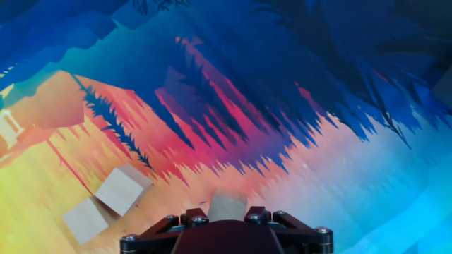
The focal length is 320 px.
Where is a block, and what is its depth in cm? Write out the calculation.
Location: (126, 185)
Edge pixels: (109, 207), (137, 170)
Size in the image = √((137 - 109)² + (207 - 170)²) = 46 px
Real size ≈ 3.9 cm
Depth = focal length × real size / size in the image = 320 × 3.9 / 46 = 27.1 cm
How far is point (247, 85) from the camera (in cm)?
28.9
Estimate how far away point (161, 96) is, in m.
0.293
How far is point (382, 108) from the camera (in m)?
0.282
